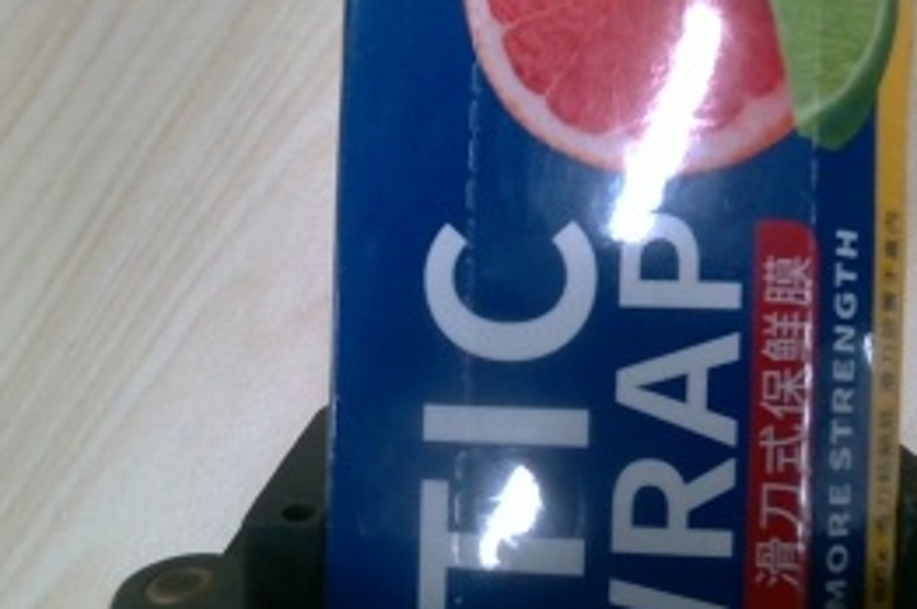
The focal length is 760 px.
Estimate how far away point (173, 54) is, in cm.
16.7
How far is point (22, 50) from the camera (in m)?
0.16
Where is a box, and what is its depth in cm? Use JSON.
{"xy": [614, 477], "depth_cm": 5.9}
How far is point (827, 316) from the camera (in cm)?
5.8
